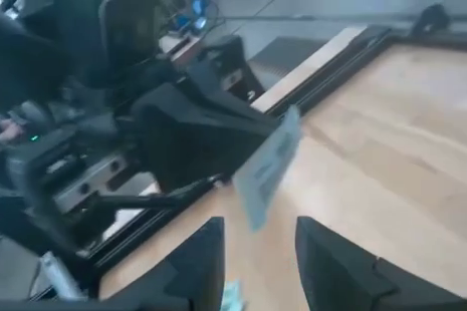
Seen from the camera, the sachet @ (270, 175) lies at a depth of 6.0 inches.
According to the wrist camera, the sachet @ (270, 175) sits relative to the claw's center line at 0.2 inches up.
